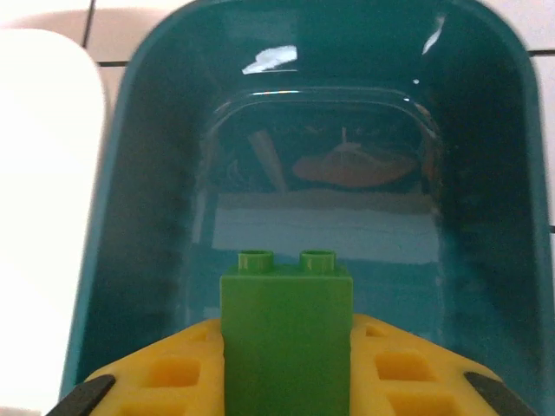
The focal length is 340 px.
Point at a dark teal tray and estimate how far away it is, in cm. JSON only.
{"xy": [131, 217], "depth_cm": 15.1}
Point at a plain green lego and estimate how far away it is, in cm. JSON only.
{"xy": [286, 339], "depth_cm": 7.9}
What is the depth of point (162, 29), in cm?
15.0
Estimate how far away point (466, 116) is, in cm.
15.6
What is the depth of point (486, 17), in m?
0.129
